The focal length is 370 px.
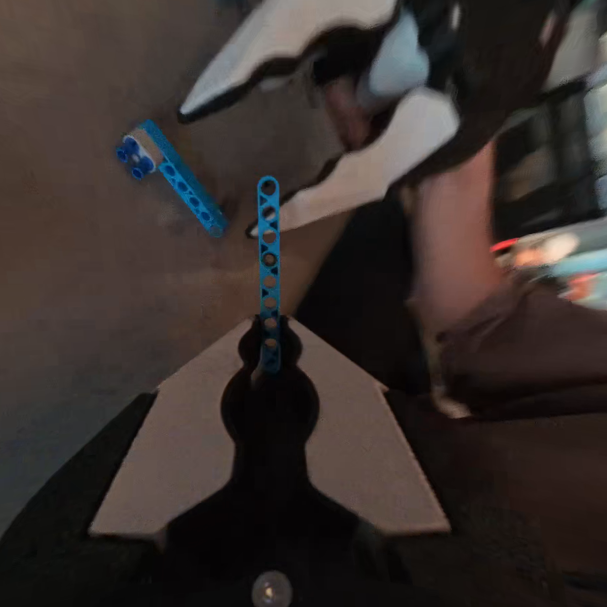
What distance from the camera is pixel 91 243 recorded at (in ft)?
0.43

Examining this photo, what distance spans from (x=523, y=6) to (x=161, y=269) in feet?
0.60

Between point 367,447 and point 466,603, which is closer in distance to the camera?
point 466,603

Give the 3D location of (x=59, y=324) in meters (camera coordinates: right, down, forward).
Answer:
(-0.081, 0.008, 0.115)

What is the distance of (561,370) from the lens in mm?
347

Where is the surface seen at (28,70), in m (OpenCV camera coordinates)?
(-0.093, -0.077, 0.129)

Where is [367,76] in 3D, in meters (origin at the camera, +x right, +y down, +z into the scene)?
(0.029, -0.109, 0.204)

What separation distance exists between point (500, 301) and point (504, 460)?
153mm

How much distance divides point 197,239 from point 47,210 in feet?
0.22

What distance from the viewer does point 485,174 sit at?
1.019ft

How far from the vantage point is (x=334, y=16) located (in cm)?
15.8

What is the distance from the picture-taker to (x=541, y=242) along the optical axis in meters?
3.67

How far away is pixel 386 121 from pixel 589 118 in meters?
1.45

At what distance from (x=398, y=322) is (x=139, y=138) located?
0.820 ft

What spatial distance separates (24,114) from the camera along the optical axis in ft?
0.41

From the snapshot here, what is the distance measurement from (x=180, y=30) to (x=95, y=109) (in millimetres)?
83

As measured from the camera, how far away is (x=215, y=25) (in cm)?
22.7

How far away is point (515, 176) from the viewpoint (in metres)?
1.34

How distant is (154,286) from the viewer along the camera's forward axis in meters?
0.15
